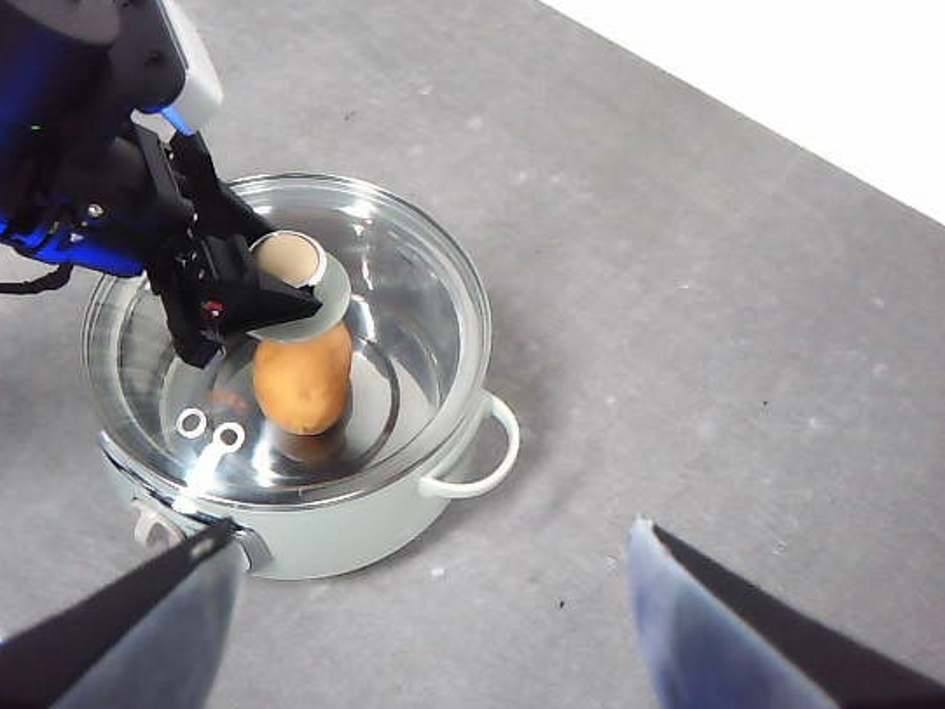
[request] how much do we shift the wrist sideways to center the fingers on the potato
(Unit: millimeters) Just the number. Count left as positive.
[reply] +84
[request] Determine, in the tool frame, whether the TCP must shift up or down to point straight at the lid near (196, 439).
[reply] down
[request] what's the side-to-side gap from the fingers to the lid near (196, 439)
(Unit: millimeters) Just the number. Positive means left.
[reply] +141
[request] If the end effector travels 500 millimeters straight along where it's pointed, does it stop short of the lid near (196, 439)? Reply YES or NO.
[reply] NO
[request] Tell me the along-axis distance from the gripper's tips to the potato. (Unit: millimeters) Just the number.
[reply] 344
